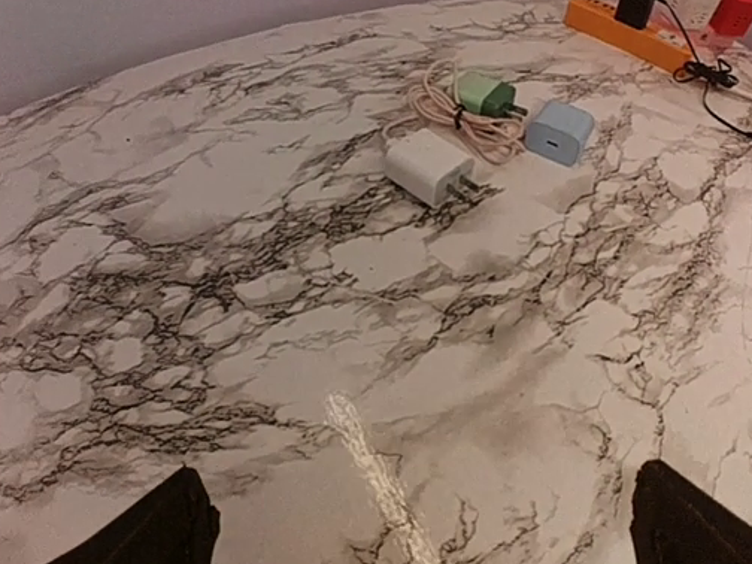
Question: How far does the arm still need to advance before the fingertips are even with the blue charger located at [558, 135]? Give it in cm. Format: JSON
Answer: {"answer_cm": 28.7}

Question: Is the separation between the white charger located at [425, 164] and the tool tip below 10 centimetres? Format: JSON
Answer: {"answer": false}

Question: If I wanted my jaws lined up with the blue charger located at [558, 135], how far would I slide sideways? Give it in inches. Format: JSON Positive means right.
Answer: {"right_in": 4.0}

